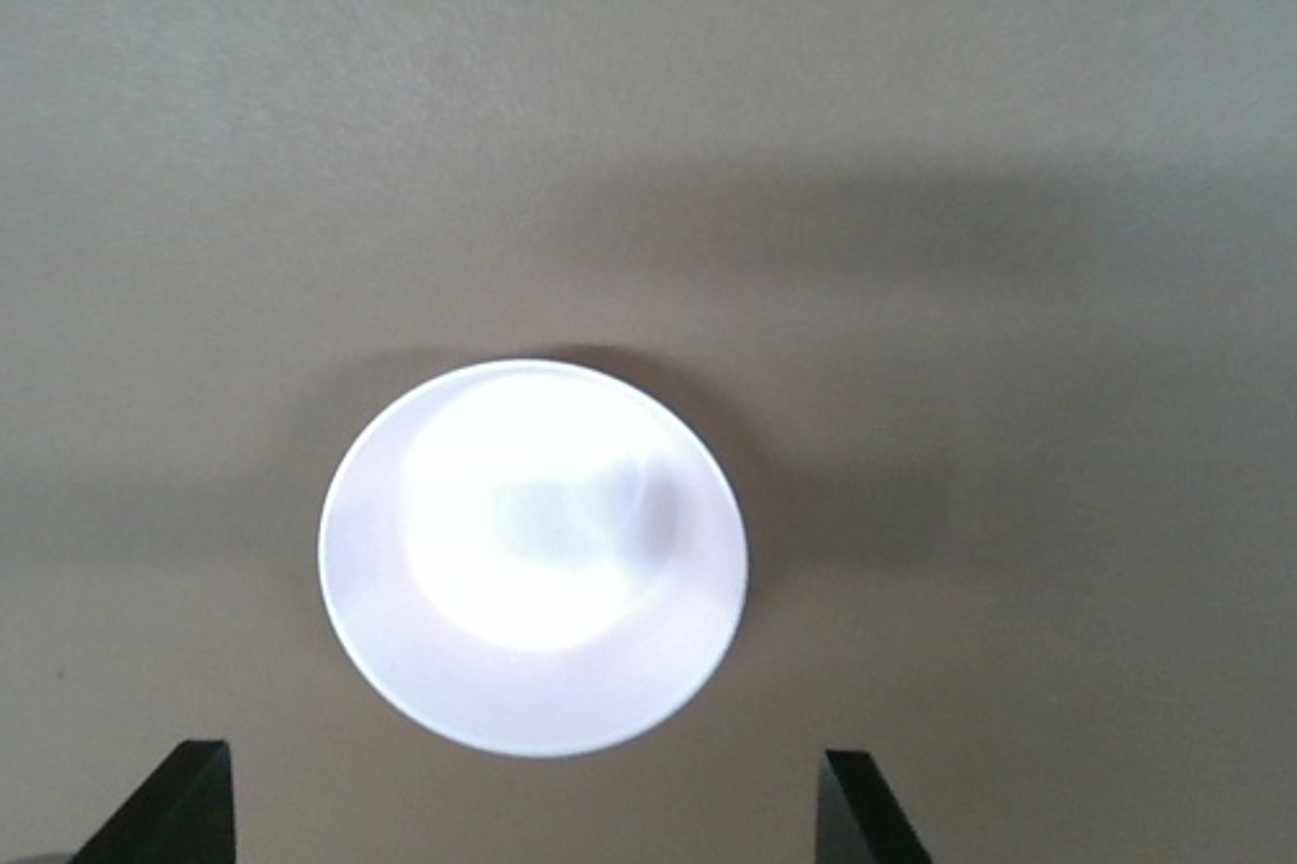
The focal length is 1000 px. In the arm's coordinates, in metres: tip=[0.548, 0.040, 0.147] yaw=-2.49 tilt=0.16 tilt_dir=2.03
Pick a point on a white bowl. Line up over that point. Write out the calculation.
White bowl: pixel (534, 542)
Where the gripper would land: (572, 509)
Gap right in the image ~ -0.012 m
Gap up in the image ~ -0.011 m
Image right, in the arm's axes = (cos(yaw), sin(yaw)) = (cos(-2.49), sin(-2.49)) = (-0.795, -0.606)
Image up, in the arm's axes = (-sin(yaw), cos(yaw)) = (0.606, -0.795)
Move = gap right * image right + gap up * image up = -0.012 * (-0.795, -0.606) + (-0.011) * (0.606, -0.795) = (0.003, 0.016) m
New position = tip + move = (0.548, 0.040) + (0.003, 0.016) = (0.551, 0.056) m
Distance to move = sqrt(0.003**2 + 0.016**2) = 0.016 m
Lined up to begin with (within 0.02 m)? 0.016 < 0.02, so yes
